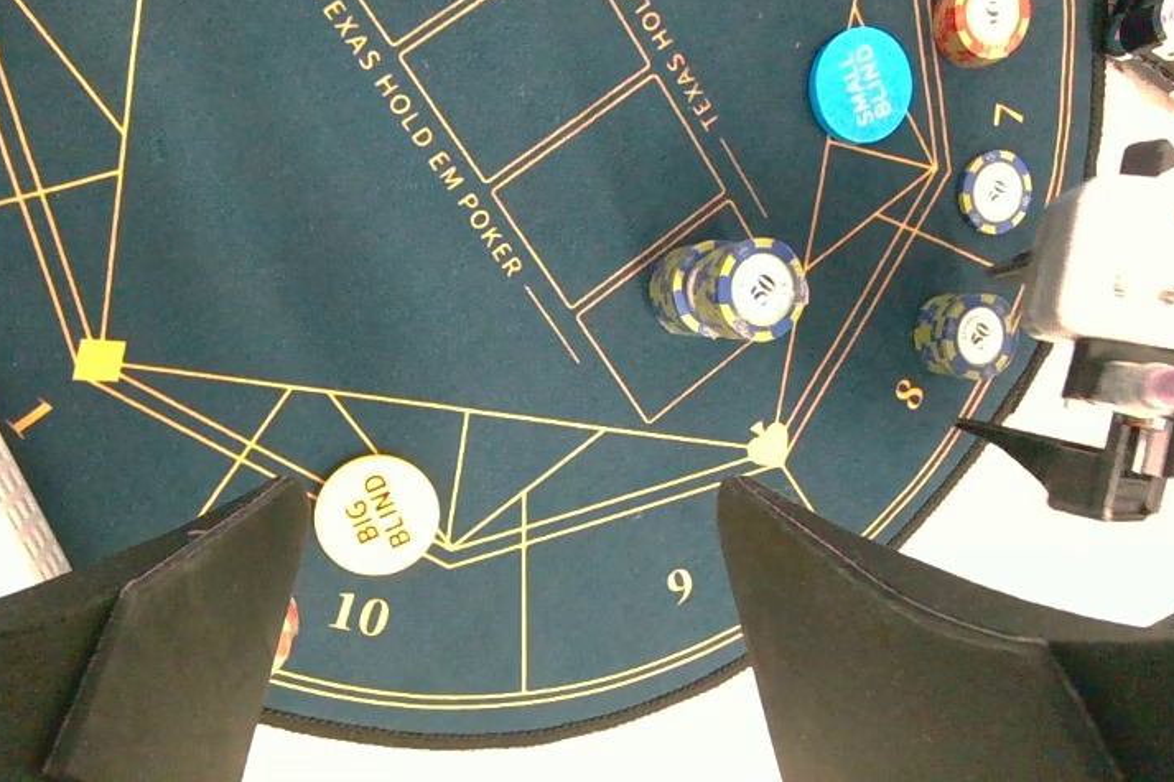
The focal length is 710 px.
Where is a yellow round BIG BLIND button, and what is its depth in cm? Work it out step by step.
Pixel: (379, 501)
Edges: (377, 455), (377, 575)
Size in pixels = 575 − 455 = 120 px
Actual size ≈ 5.1 cm
Depth = focal length × actual size / size in pixels = 710 × 5.1 / 120 = 30.2 cm
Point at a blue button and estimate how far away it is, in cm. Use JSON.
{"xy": [863, 78], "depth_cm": 31.6}
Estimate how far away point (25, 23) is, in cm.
24.8
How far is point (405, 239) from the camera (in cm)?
28.7
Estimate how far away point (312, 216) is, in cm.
27.8
